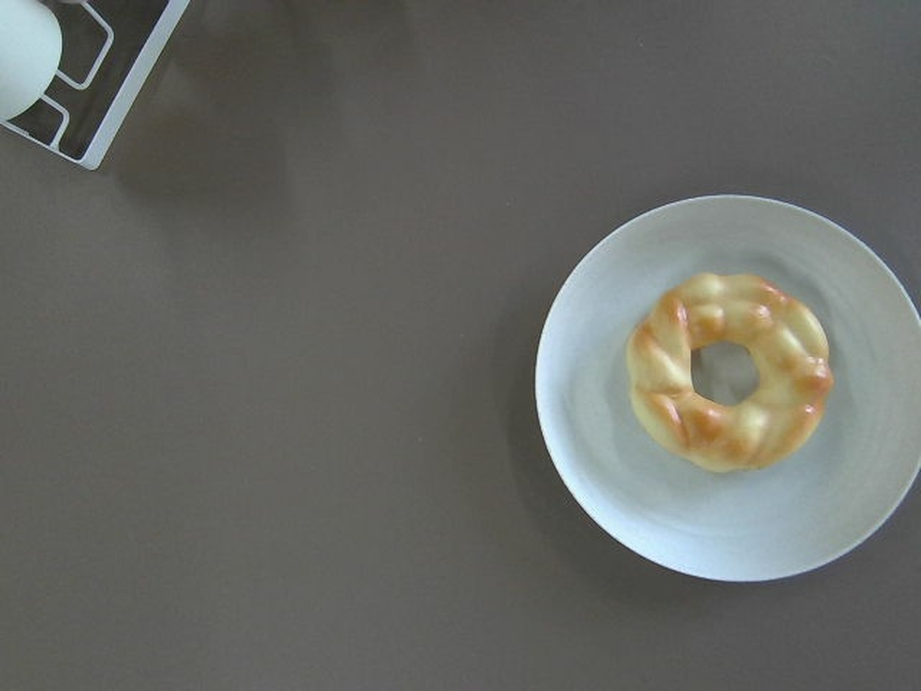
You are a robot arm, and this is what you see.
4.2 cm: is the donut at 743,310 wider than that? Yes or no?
yes

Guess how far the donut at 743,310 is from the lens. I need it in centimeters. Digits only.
35.2

